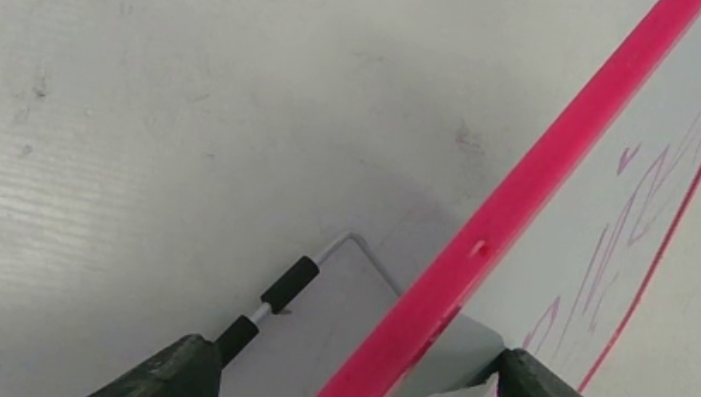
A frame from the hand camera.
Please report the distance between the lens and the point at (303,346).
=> 32.0cm
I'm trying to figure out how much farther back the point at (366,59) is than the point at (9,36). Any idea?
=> 7.0cm
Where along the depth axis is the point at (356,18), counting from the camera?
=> 35.0cm
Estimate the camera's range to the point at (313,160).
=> 33.2cm
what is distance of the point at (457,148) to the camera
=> 37.0cm
